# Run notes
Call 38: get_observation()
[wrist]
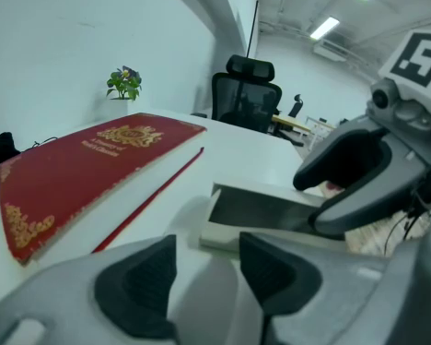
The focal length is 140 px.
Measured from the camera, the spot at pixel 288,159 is 12.9 inches away.
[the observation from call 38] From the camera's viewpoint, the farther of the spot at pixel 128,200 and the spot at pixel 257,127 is the spot at pixel 257,127.
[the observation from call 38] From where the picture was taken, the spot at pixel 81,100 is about 9.8 inches away.
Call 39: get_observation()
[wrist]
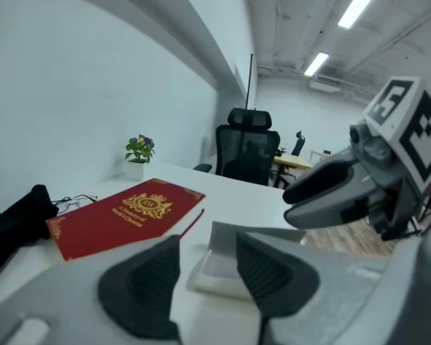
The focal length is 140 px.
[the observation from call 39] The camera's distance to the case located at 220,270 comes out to 7.4 inches.
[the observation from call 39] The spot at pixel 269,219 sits 13.1 inches from the camera.
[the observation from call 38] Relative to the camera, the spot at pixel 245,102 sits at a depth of 36.4 inches.
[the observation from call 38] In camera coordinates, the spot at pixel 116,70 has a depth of 12.2 inches.
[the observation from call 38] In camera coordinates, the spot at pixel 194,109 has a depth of 39.0 inches.
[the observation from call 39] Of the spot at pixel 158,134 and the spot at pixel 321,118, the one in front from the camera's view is the spot at pixel 158,134.
